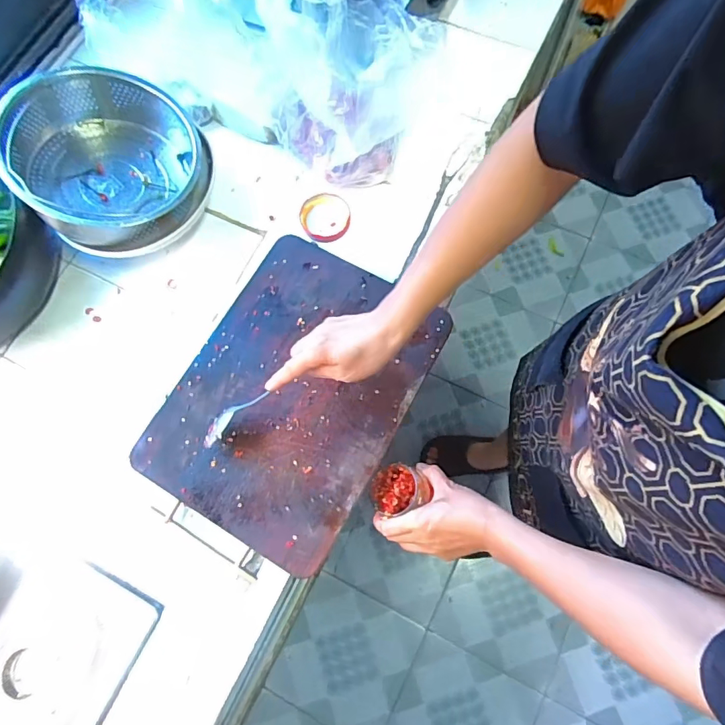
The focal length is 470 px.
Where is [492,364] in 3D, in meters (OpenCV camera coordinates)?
(0.380, 0.006, 1.381)

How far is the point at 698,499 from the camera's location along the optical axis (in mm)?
254

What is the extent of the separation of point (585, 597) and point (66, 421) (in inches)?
23.62

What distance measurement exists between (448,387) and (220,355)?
89.7 cm

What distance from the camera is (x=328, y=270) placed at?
1.941 ft

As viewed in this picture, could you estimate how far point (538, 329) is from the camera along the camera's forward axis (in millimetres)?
1409

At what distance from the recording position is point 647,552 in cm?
35.9

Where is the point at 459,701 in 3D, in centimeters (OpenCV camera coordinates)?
(23.6, 83.0, 113.6)

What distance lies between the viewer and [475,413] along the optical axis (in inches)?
51.71

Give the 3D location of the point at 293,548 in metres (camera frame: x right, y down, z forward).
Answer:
(-0.075, 0.202, 0.502)

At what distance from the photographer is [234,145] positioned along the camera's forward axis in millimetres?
683

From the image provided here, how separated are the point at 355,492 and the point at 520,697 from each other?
0.993 meters

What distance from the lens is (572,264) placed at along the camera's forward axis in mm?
1474

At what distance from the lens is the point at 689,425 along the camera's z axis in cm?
20.9

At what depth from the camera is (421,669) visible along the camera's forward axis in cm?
115.2

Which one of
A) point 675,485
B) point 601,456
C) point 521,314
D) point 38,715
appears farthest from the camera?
point 521,314

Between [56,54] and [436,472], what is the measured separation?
0.898 m

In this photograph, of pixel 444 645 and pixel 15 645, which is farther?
pixel 444 645

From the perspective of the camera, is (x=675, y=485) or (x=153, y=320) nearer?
(x=675, y=485)

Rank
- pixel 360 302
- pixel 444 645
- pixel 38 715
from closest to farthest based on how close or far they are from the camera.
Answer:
pixel 360 302
pixel 38 715
pixel 444 645

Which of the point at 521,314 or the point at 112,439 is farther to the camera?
the point at 521,314

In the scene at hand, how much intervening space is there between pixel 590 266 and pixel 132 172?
1332mm

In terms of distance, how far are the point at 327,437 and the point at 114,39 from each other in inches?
24.52
